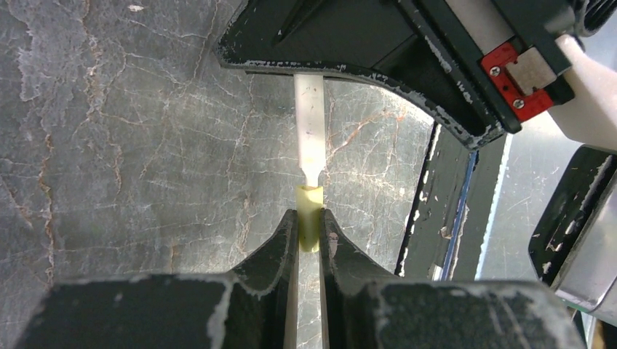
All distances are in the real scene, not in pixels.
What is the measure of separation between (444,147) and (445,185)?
3.4cm

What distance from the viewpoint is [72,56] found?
5.18 inches

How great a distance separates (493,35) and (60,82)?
16.0cm

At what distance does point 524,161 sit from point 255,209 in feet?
1.112

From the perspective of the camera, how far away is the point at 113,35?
0.455 ft

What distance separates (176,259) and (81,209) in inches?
1.91

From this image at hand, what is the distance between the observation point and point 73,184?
135 mm

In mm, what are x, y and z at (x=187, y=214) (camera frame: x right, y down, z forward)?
(-65, 20, 162)

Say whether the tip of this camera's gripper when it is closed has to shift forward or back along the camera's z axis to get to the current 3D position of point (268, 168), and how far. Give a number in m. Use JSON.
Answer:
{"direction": "forward", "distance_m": 0.037}

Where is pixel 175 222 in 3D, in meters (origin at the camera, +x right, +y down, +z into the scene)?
(-0.070, 0.024, 0.159)

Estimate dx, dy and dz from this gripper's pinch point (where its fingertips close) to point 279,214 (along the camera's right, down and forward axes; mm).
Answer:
(-19, 5, 43)

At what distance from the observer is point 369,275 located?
0.244 ft

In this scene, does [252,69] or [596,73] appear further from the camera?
[252,69]

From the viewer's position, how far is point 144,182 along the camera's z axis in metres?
0.150

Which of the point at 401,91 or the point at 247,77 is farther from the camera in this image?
the point at 247,77

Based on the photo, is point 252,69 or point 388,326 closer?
point 388,326

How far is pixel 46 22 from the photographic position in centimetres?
12.6

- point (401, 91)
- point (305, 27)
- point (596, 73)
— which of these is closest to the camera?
point (596, 73)

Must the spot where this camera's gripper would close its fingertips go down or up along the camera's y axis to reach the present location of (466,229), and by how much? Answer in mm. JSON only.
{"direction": "down", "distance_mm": 34}

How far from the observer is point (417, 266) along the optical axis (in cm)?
27.1

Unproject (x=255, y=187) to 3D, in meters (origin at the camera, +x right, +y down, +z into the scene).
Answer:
(-0.034, 0.007, 0.182)

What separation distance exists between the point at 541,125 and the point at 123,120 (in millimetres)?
447

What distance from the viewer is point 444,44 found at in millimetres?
86

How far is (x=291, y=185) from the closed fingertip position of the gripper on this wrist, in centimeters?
5.0

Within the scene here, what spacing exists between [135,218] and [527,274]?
444 mm

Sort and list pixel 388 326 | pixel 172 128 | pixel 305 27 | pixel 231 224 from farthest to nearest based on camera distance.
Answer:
1. pixel 231 224
2. pixel 172 128
3. pixel 305 27
4. pixel 388 326

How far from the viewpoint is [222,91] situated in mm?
167
